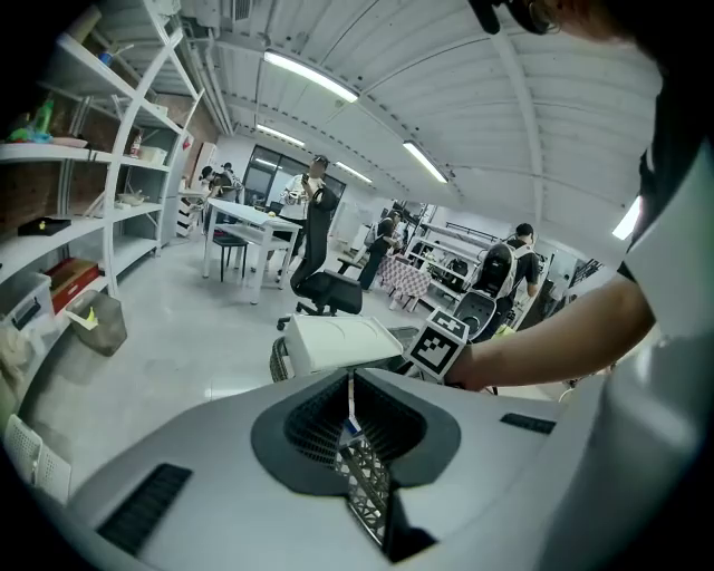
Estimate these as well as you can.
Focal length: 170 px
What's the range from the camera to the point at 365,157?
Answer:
Relative to the camera, the point at 365,157 sits at a depth of 3.80 m.
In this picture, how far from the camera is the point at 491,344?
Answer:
From the viewpoint of this photo, the point at 491,344 is 0.19 m away.
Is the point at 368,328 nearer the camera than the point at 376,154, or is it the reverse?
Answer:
Weighing the point at 368,328 against the point at 376,154 for camera distance, the nearer is the point at 368,328.
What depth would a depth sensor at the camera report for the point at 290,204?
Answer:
The distance from the camera to the point at 290,204 is 1.71 m.
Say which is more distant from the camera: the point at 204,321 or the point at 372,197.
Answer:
Of the point at 204,321 and the point at 372,197, the one sitting further away is the point at 372,197.
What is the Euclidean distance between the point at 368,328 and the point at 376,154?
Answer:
Measured in 3D, the distance from the point at 368,328 to the point at 376,154 is 4.46 m.
